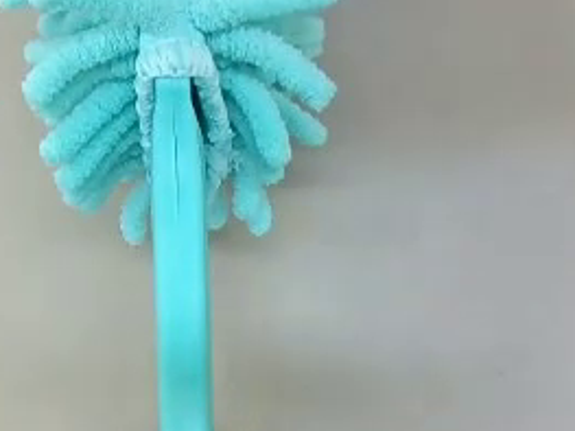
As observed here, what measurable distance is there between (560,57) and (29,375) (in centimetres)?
19.2

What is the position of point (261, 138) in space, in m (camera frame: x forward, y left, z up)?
(0.147, 0.005, 0.014)

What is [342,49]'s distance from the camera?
0.245m

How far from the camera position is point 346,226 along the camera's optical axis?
0.766 ft

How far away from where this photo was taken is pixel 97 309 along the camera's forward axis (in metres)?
0.235

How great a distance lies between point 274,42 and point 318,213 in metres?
0.098

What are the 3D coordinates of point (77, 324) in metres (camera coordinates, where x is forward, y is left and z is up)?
(0.235, 0.063, -0.033)

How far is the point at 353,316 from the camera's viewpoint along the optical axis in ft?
0.747

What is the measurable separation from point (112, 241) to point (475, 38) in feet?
0.423

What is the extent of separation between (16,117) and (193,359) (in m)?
0.156

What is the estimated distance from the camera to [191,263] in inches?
5.06

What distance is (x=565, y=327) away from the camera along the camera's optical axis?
0.221 meters

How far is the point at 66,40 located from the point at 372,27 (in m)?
0.131

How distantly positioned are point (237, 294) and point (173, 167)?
0.347ft

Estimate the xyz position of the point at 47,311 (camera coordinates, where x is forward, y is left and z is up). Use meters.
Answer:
(0.237, 0.074, -0.030)

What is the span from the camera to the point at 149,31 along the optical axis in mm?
135

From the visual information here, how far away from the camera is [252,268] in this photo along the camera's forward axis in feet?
0.766

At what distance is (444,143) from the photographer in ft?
0.773
